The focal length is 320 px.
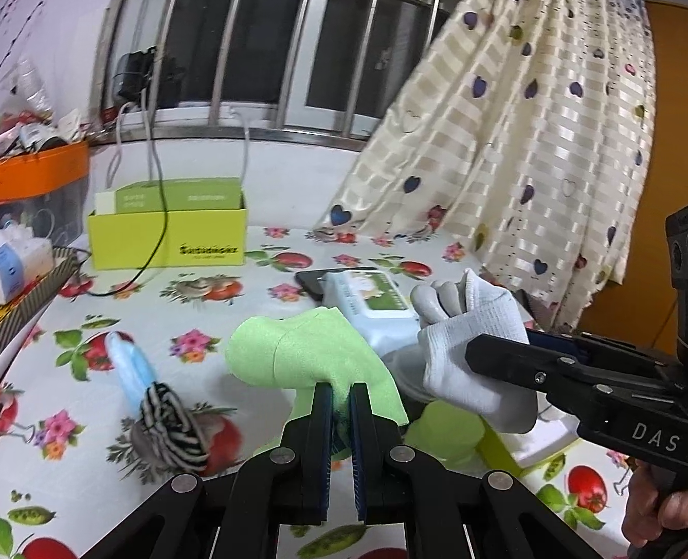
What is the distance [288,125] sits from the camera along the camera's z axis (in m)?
0.647

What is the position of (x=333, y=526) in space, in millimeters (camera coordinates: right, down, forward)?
(-7, 174, 174)

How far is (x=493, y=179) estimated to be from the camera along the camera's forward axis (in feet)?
2.358

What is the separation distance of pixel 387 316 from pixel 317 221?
1.387 ft

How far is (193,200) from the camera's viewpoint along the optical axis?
1.407 ft

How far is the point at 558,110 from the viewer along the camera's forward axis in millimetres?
624

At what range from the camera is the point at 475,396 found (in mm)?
135

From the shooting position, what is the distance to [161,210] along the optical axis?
41.5 centimetres

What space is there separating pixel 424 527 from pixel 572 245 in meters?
0.996

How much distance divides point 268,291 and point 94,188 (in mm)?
499

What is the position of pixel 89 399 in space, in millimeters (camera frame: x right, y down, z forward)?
(-244, 106, 212)

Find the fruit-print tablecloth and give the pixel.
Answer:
(82, 482)

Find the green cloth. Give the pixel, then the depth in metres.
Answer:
(303,353), 0.128 metres

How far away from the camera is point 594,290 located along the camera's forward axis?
809 mm

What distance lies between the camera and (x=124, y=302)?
35.2 cm

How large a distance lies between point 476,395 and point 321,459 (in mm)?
93

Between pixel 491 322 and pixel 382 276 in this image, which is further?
pixel 382 276

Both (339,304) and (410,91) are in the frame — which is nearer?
(339,304)

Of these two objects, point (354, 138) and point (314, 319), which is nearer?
point (314, 319)
